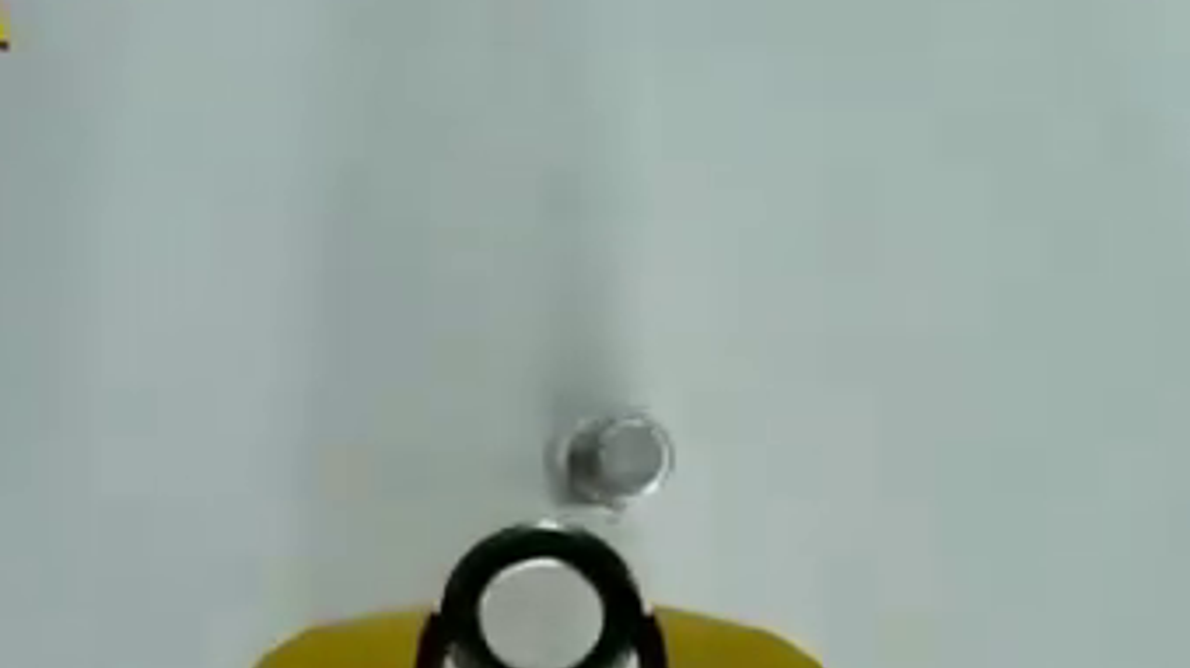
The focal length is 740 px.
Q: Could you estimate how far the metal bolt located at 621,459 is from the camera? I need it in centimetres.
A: 15.3
